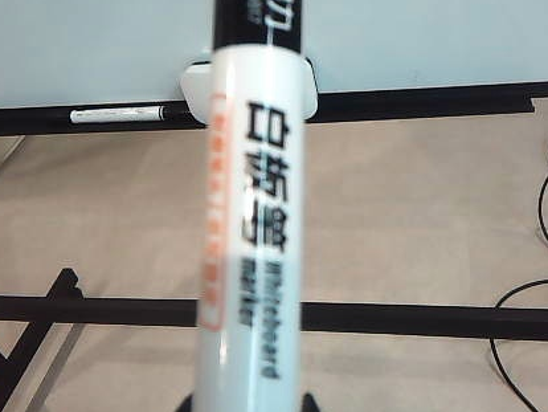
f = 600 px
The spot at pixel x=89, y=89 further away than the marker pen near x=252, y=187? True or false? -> true
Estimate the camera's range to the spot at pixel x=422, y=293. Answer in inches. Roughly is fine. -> roughly 48 inches
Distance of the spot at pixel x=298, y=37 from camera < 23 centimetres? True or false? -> true
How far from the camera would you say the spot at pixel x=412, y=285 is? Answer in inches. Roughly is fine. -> roughly 49 inches
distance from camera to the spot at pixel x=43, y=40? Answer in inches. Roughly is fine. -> roughly 24 inches
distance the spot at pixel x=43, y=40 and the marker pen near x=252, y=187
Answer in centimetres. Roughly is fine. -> roughly 58 centimetres
